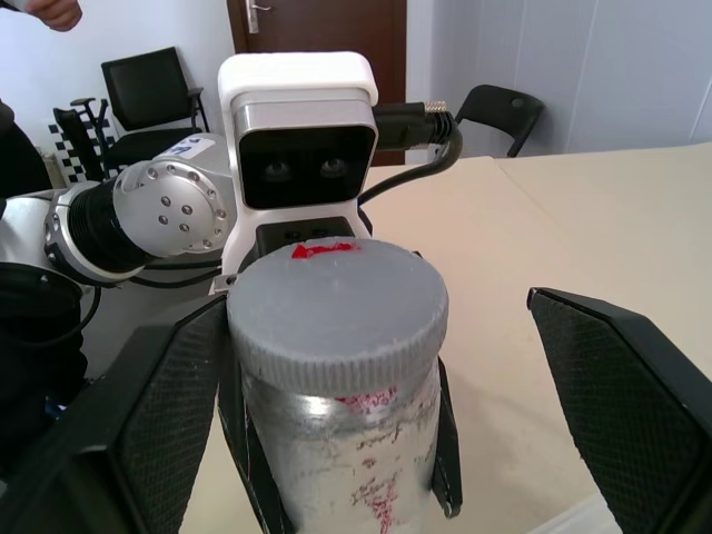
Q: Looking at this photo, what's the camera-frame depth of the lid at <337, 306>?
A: 0.088 m.
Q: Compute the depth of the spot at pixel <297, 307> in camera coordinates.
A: Close to 0.088 m.
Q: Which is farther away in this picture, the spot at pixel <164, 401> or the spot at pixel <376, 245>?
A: The spot at pixel <376, 245>, by depth.
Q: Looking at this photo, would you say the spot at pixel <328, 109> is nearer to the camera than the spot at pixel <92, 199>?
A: yes
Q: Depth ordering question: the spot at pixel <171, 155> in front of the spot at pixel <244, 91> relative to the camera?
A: no
